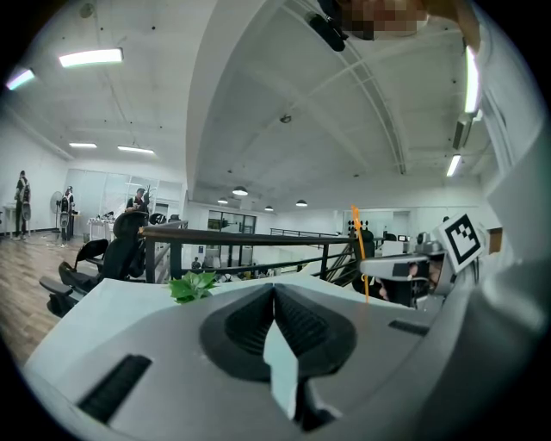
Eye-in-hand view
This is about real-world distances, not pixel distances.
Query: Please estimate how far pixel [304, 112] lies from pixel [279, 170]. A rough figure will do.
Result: 2.8 m
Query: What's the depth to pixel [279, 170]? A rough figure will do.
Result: 4.9 m
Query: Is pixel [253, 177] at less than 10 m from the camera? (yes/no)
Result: yes
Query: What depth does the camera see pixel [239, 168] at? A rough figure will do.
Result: 4.8 m
